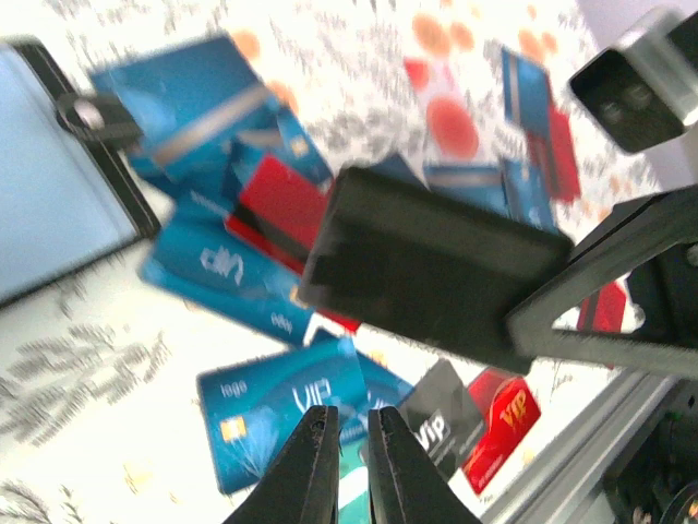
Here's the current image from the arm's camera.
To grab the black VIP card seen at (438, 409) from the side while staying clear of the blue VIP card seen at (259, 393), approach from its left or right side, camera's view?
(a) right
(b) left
a
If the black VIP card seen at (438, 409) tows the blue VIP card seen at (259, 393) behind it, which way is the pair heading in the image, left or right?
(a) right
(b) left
a
